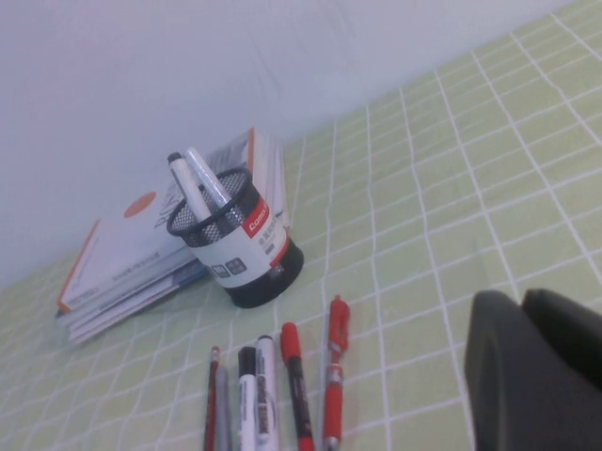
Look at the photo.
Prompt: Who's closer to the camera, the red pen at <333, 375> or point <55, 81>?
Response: The red pen at <333, 375>

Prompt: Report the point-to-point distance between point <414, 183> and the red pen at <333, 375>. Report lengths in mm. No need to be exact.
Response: 230 millimetres

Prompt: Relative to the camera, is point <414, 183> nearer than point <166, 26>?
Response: Yes

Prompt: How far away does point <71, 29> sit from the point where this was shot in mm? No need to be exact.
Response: 760 millimetres

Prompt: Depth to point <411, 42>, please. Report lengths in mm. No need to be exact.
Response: 731 millimetres

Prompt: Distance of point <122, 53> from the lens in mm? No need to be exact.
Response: 772 millimetres

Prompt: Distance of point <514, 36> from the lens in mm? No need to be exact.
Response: 677 millimetres

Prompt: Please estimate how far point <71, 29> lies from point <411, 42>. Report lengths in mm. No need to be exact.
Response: 446 millimetres

